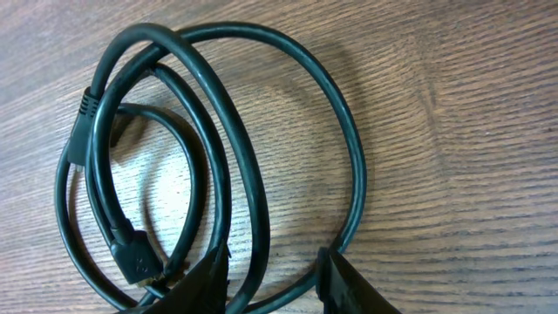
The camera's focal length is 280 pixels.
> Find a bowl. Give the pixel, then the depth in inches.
I don't see the bowl anywhere in the frame.
> Point to a small plug, then give the depth in inches.
(x=135, y=255), 5 inches
